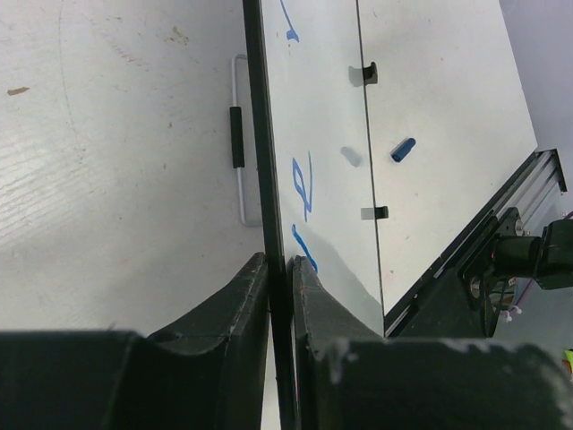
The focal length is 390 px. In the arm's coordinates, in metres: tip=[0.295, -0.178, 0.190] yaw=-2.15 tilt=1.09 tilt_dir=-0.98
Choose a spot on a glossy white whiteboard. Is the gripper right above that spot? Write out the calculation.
Glossy white whiteboard: pixel (311, 27)
Where the gripper would land: (146, 254)
Gap right in the picture ≈ 0.026 m
Gap up in the picture ≈ 0.110 m
Picture right, in the arm's axes = (cos(yaw), sin(yaw)) = (cos(-2.15), sin(-2.15)) = (-0.547, -0.837)
Picture up, in the arm's axes = (-sin(yaw), cos(yaw)) = (0.837, -0.547)
Move = gap right × picture right + gap up × picture up = 0.026 × (-0.547, -0.837) + 0.110 × (0.837, -0.547) = (0.078, -0.082) m
Goal = tip + move = (0.295, -0.178) + (0.078, -0.082) = (0.373, -0.260) m
Length of the move = √(0.078² + (-0.082)²) = 0.113 m
Lined up (within 0.02 m)? 0.113 ≥ 0.02, so no
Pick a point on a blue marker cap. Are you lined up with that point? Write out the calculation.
Blue marker cap: pixel (400, 152)
Where the gripper would land: (146, 254)
Gap right in the picture ≈ 0.290 m
Gap up in the picture ≈ 0.121 m
Picture right, in the arm's axes = (cos(yaw), sin(yaw)) = (cos(-2.15), sin(-2.15)) = (-0.547, -0.837)
Picture up, in the arm's axes = (-sin(yaw), cos(yaw)) = (0.837, -0.547)
Move = gap right × picture right + gap up × picture up = 0.290 × (-0.547, -0.837) + 0.121 × (0.837, -0.547) = (-0.057, -0.309) m
Goal = tip + move = (0.295, -0.178) + (-0.057, -0.309) = (0.238, -0.487) m
Length of the move = √((-0.057)² + (-0.309)²) = 0.314 m
Lined up (within 0.02 m)? 0.314 ≥ 0.02, so no
